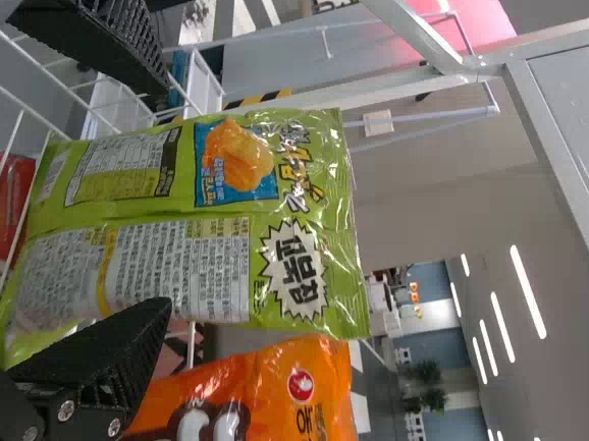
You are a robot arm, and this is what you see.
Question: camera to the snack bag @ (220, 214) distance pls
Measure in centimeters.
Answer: 22.5 cm or so.

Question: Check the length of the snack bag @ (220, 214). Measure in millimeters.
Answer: It measures roughly 195 mm.

